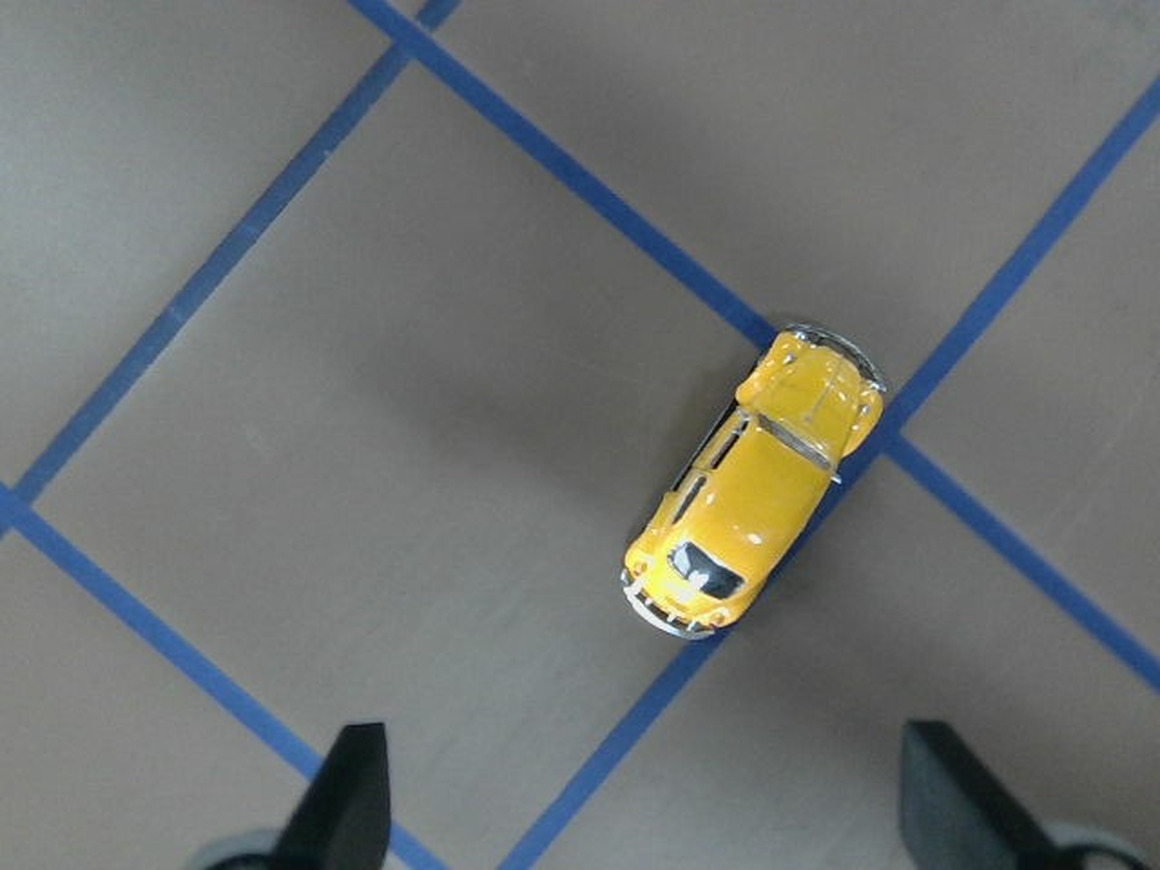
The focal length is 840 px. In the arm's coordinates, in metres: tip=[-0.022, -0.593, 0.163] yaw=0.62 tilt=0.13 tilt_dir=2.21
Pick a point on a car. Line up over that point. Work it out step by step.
Car: pixel (747, 493)
Going straight down, the gripper lands at: (617, 594)
Offset right in the image ≈ 0.043 m
Offset up in the image ≈ 0.041 m
Image right, in the arm's axes = (cos(yaw), sin(yaw)) = (cos(0.62), sin(0.62)) = (0.814, 0.581)
Image up, in the arm's axes = (-sin(yaw), cos(yaw)) = (-0.581, 0.814)
Move = offset right × image right + offset up × image up = 0.043 × (0.814, 0.581) + 0.041 × (-0.581, 0.814) = (0.011, 0.058) m
New position = tip + move = (-0.022, -0.593) + (0.011, 0.058) = (-0.011, -0.535) m
Distance to move = √(0.011² + 0.058²) = 0.059 m
Lined up already (within 0.02 m)? 0.059 ≥ 0.02, so no
